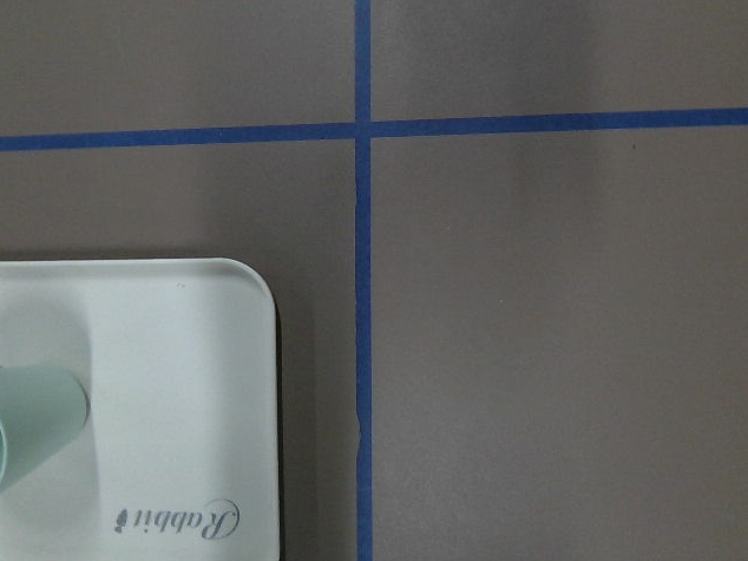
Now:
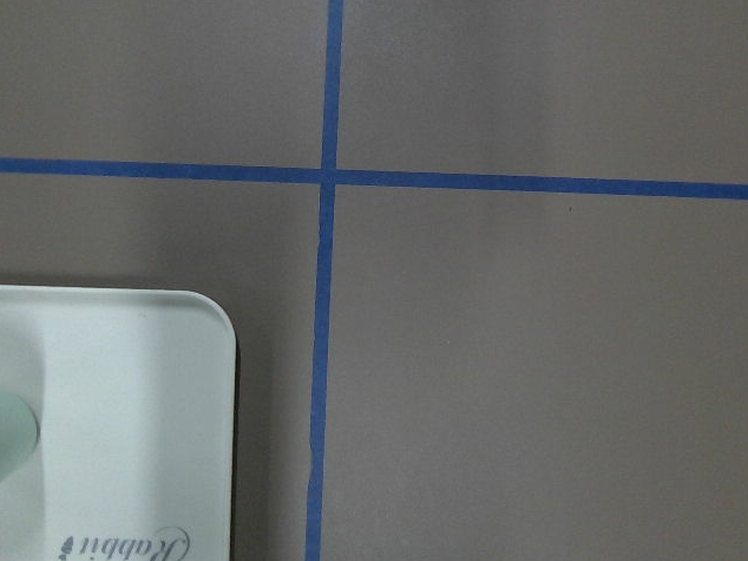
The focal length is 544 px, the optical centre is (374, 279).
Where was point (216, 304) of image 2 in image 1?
[253, 270]
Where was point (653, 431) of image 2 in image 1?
[739, 393]
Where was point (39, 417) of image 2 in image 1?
[88, 391]
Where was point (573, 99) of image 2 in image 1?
[633, 23]
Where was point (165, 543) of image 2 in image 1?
[216, 516]
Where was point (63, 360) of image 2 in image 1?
[107, 334]
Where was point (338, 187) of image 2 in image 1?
[373, 140]
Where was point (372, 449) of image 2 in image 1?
[422, 418]
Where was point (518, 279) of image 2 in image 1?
[576, 228]
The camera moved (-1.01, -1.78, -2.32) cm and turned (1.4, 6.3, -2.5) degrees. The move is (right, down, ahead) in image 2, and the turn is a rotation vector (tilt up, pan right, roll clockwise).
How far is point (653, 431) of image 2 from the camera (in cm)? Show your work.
Match in image 1: (739, 393)
Lens distortion: small
With the camera's turn undone = (739, 393) rotated by (-1.4, -6.3, 2.5) degrees = (654, 413)
Parallax in y = 413 − 431 = -18 px
Pixels from centre = 413 − 279 = 134 px
Depth = (focal length × move down − pixels from centre × move ahead) / parallax = (544 × (-1.78) − 134 × (-2.32)) / (-18) = (-968.32 − (-310.88)) / (-18) = -657.44 / (-18) = 36.5 cm
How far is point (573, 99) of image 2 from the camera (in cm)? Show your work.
Match in image 1: (633, 23)
Lens distortion: small
With the camera's turn undone = (633, 23) rotated by (-1.4, -6.3, 2.5) degrees = (571, 60)
Parallax in y = 60 − 99 = -39 px
Pixels from centre = 60 − 279 = -219 px
Depth = (focal length × move down − pixels from centre × move ahead) / parallax = (544 × (-1.78) − (-219) × (-2.32)) / (-39) = (-968.32 − 508.08) / (-39) = -1476.4 / (-39) = 37.9 cm
